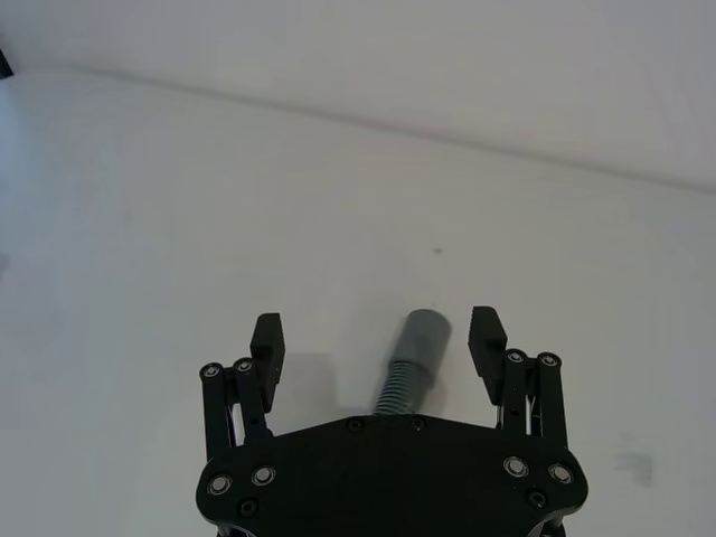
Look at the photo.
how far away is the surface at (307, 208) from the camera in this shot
34.7 centimetres.
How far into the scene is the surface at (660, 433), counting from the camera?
23.0 centimetres from the camera.
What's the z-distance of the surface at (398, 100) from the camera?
That's 42.5 centimetres.
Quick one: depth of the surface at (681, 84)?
33.7 centimetres, roughly.
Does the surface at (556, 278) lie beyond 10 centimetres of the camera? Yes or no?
Yes
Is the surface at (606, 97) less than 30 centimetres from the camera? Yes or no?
No
